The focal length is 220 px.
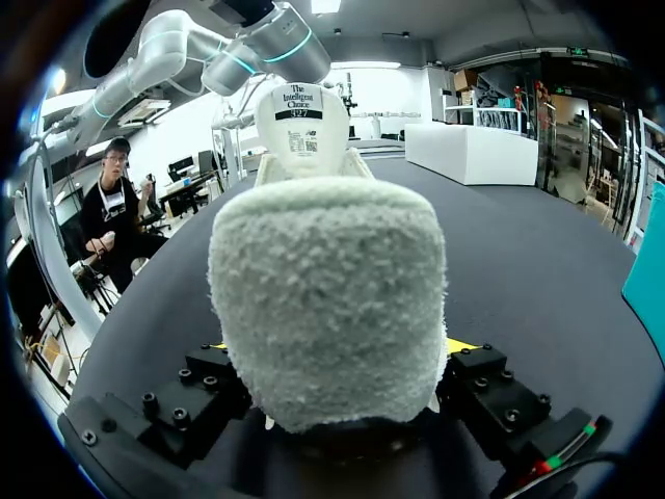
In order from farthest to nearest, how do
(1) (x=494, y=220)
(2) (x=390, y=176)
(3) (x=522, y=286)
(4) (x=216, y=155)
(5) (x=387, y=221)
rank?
(4) (x=216, y=155), (2) (x=390, y=176), (1) (x=494, y=220), (3) (x=522, y=286), (5) (x=387, y=221)

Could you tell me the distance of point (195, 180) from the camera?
1557 mm

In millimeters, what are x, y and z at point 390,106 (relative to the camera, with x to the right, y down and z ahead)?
(874, -3043, 3642)

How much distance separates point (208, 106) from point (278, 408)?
18.138ft

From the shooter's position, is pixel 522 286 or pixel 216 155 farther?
pixel 216 155

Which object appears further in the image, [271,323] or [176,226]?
[176,226]

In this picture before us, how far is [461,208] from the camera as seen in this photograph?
32.3cm

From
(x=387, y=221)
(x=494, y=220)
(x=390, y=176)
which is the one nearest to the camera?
(x=387, y=221)

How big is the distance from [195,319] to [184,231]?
32.7cm

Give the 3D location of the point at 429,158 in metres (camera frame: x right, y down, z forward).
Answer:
(0.243, -0.288, 0.568)

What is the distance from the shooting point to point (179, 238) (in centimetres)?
34.9

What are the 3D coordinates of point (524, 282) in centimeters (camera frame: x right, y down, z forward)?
(17.4, 2.6, 16.2)

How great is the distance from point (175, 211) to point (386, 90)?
510.4 centimetres

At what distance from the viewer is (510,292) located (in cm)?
15.5

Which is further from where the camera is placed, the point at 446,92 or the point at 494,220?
the point at 446,92

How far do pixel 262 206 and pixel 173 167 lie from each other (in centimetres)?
531.7

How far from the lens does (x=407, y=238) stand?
0.157ft

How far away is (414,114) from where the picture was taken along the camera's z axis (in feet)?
11.15

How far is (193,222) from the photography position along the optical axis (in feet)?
1.38

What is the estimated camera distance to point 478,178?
16.85 inches

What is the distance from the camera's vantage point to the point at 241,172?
1.86 metres

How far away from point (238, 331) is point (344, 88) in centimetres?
178.1

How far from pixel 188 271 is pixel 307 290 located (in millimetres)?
282
